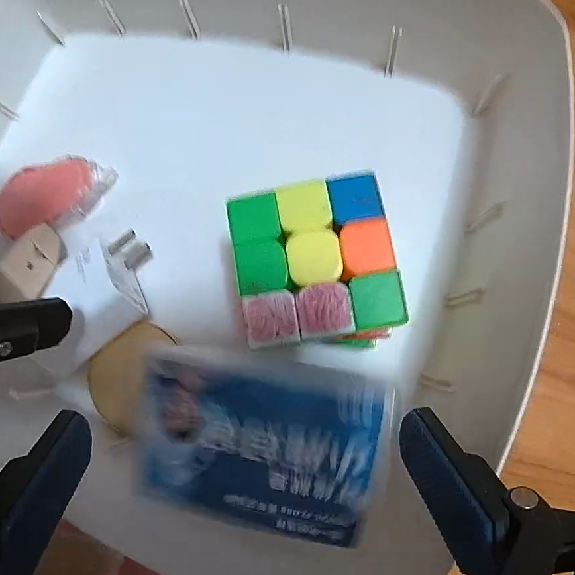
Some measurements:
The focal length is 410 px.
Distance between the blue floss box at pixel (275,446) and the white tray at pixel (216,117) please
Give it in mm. About 164 mm apart.
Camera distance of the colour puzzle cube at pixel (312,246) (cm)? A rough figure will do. Approximately 13 cm.
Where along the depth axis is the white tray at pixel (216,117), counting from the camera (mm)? 202 mm, roughly.
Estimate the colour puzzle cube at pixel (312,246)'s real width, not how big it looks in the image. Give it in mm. It measures about 52 mm.
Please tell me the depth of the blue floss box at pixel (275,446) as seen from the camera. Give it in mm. Close to 140 mm.
